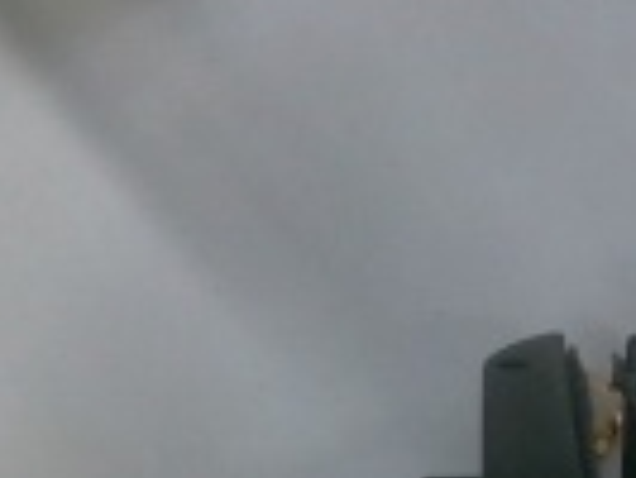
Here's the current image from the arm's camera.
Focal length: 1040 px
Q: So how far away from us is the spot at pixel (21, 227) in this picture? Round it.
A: The depth is 0.14m.
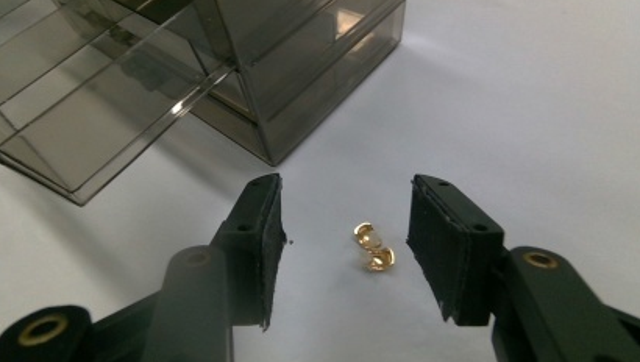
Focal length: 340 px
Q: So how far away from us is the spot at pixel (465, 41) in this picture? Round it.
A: The depth is 0.23m.
